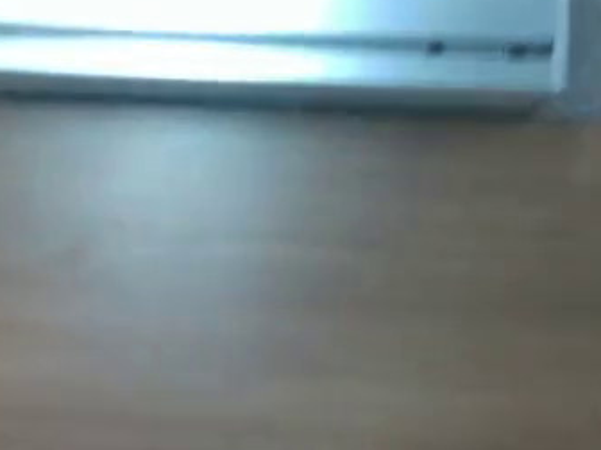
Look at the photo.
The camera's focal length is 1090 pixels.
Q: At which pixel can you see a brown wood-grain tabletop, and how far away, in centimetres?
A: (326, 316), 46.6 centimetres
